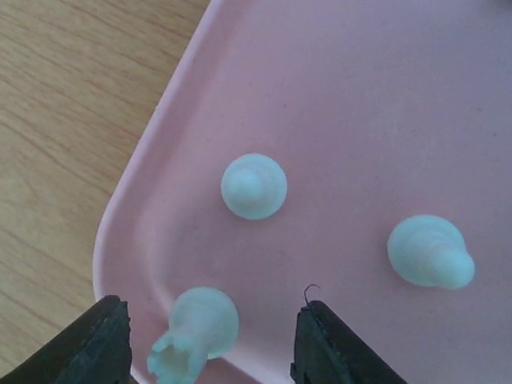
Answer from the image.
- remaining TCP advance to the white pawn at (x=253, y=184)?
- 15 mm.
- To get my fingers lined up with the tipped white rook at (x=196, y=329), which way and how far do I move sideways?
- Left: 4 mm.
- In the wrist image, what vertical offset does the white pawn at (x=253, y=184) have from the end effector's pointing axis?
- Up: 28 mm.
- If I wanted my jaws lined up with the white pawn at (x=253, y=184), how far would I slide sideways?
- Right: 8 mm.
